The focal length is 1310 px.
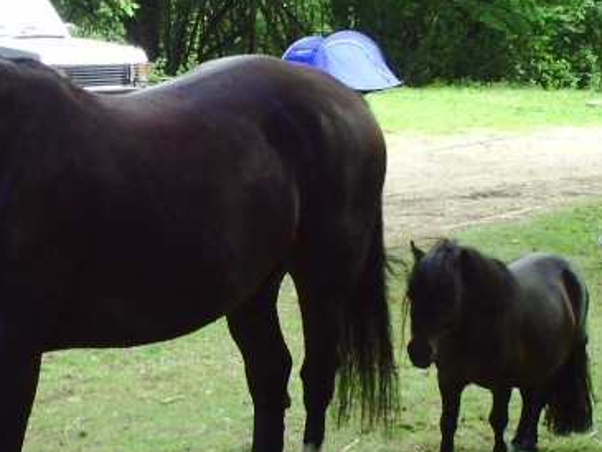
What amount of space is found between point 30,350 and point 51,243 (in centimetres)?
32

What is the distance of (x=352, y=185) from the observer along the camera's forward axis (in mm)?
4924

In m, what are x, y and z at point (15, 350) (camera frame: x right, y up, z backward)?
(-0.83, -0.36, -3.75)

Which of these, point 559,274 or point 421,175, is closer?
point 559,274

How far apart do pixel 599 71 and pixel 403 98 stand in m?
8.33

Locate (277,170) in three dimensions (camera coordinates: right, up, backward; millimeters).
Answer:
(-82, 194, -4592)

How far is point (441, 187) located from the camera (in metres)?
14.0

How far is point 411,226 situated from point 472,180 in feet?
10.4

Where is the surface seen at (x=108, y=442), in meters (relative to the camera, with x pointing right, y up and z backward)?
(-0.89, -1.00, -5.98)

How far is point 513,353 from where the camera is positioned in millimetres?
5218

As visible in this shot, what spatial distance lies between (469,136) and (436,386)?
12150 mm

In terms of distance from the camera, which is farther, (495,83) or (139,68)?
(495,83)

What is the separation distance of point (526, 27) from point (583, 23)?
2.13m

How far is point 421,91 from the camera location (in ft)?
81.4

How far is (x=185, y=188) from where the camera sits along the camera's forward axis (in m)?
4.24

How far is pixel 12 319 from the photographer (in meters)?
3.74

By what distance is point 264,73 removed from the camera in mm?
4824

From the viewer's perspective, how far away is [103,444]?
5.96m

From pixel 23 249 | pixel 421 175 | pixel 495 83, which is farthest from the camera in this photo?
pixel 495 83

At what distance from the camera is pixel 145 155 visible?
13.7ft

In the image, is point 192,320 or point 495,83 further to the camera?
point 495,83

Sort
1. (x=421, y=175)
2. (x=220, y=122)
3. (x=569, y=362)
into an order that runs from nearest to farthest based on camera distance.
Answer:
(x=220, y=122), (x=569, y=362), (x=421, y=175)

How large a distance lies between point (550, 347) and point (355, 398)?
0.86 m
